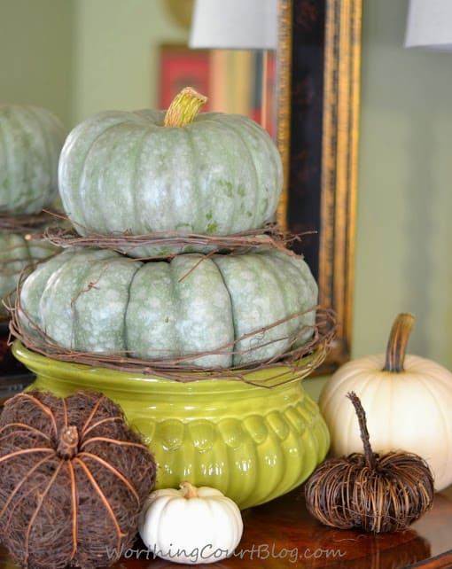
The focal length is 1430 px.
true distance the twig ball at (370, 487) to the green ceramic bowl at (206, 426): 0.17 m.
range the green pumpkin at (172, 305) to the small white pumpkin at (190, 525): 0.22 m.
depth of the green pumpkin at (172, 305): 1.40 m.
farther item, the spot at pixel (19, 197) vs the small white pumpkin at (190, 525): The spot at pixel (19, 197).
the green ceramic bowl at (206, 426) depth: 1.42 m.
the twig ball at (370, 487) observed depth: 1.42 m.
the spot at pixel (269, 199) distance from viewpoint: 1.48 m.
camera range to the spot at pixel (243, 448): 1.43 m.
